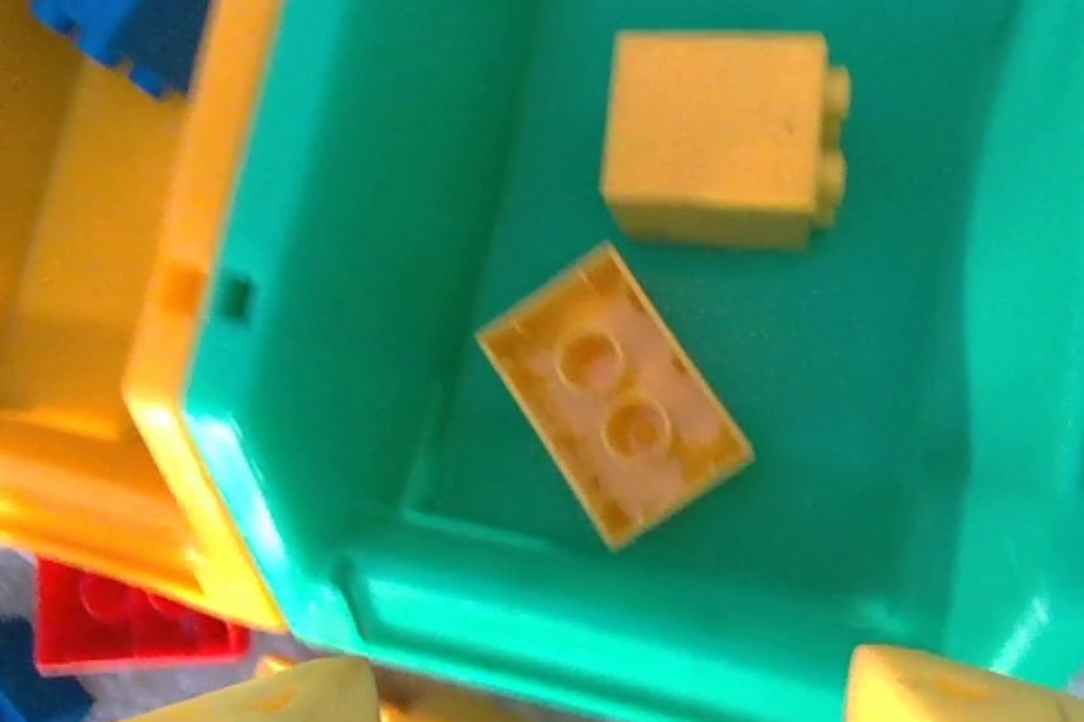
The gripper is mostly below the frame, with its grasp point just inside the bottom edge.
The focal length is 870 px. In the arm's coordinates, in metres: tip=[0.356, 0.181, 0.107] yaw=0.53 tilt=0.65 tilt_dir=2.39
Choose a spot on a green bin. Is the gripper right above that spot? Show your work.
Green bin: pixel (447, 58)
Where the gripper would land: (671, 638)
Offset right in the picture ≈ -0.036 m
Offset up in the picture ≈ 0.100 m
Picture right, in the arm's axes = (cos(yaw), sin(yaw)) = (cos(0.53), sin(0.53)) = (0.863, 0.506)
Picture up, in the arm's axes = (-sin(yaw), cos(yaw)) = (-0.506, 0.863)
Move = offset right × picture right + offset up × picture up = -0.036 × (0.863, 0.506) + 0.100 × (-0.506, 0.863) = (-0.082, 0.068) m
Goal = tip + move = (0.356, 0.181) + (-0.082, 0.068) = (0.274, 0.249) m
Length of the move = √((-0.082)² + 0.068²) = 0.107 m
Lined up (within 0.02 m)? 0.107 ≥ 0.02, so no
